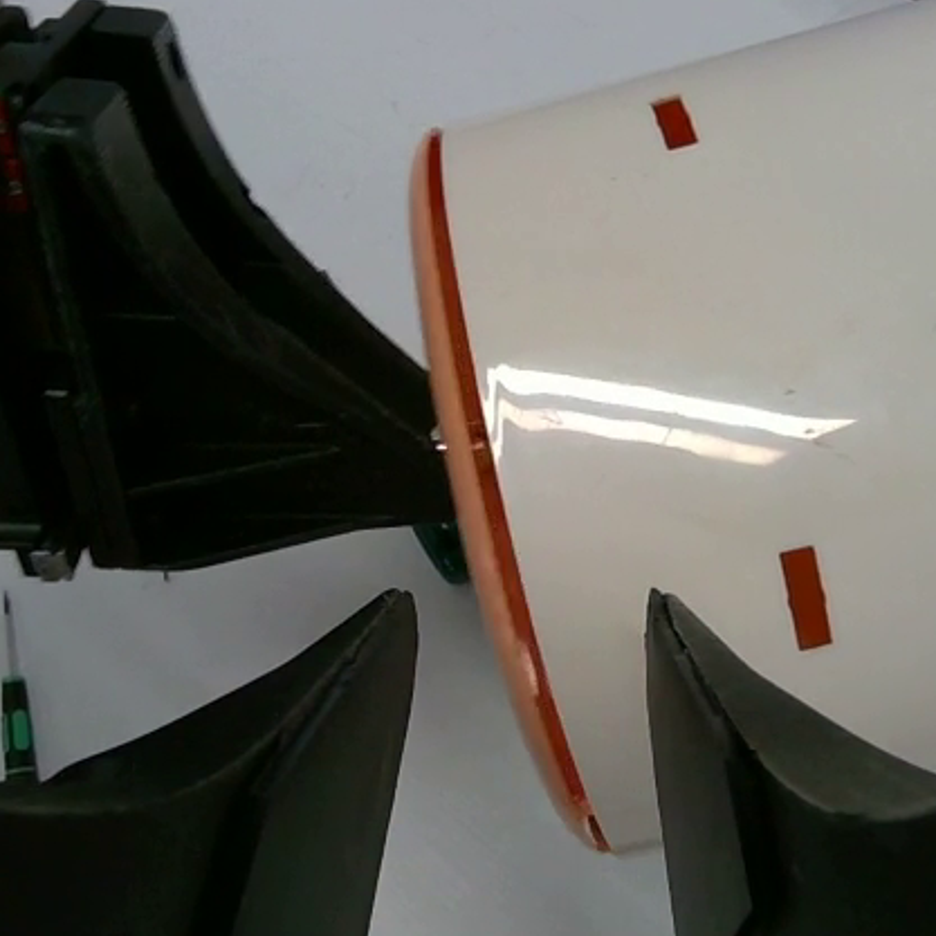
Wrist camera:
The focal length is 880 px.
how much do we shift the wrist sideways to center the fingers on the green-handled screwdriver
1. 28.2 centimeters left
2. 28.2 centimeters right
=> 1.
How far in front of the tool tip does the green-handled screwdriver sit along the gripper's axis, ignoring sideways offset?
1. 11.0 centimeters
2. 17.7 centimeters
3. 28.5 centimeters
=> 1.
